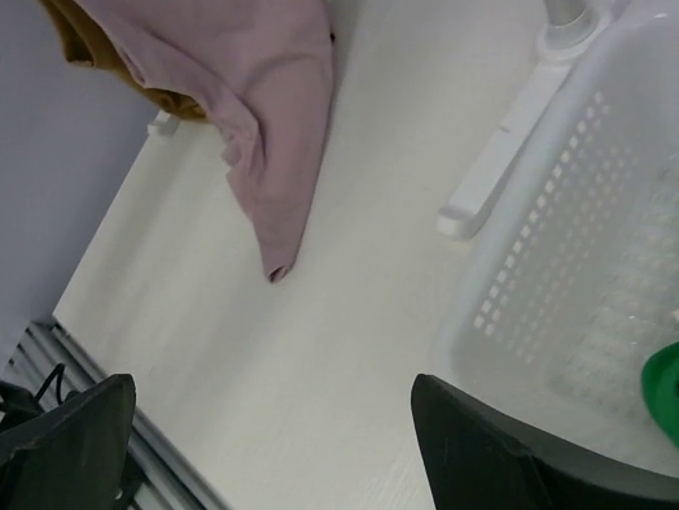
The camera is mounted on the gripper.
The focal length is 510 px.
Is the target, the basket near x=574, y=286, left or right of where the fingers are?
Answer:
right
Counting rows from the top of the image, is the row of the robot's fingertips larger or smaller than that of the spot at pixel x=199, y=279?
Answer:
larger
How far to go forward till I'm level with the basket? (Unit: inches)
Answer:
6.4 in
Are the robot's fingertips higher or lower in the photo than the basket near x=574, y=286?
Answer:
lower
